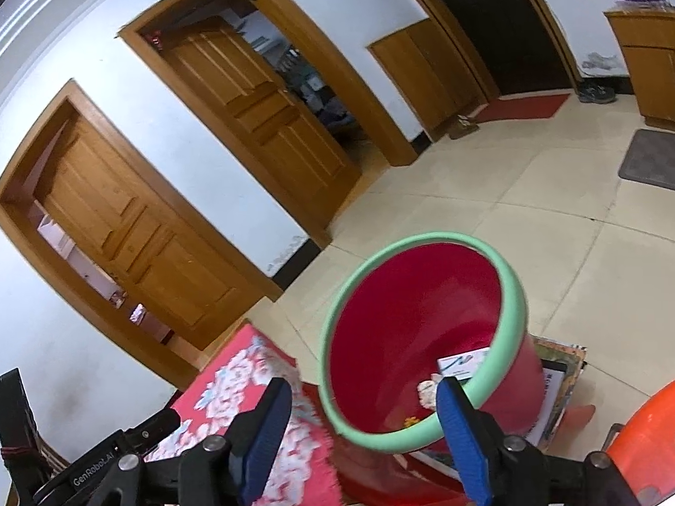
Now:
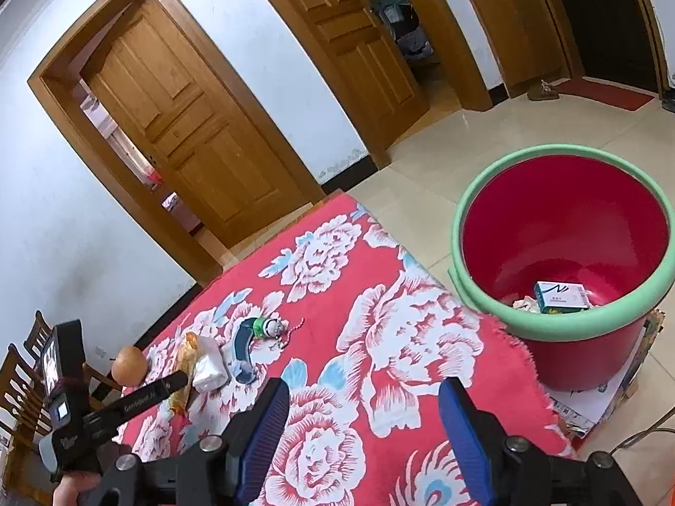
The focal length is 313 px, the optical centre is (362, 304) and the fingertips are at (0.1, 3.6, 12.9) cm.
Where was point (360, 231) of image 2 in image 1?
[251, 368]
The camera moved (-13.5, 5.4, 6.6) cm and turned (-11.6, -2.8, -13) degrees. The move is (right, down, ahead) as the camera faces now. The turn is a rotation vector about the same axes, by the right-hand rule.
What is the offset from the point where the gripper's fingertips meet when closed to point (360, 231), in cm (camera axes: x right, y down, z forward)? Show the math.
Match in image 1: (251, 368)
Lens distortion: too large to triangulate
Estimated depth ≈ 35.2 cm
Right of the camera ≈ -0.2 cm
Down from the camera ≈ -8.4 cm
From the fingertips = (right, down, depth) - fingertips = (-0.2, -8.4, 35.2) - (0.1, 3.6, 12.9) = (-0.3, -12.0, 22.3) cm
Is that point where the fingertips would close? no
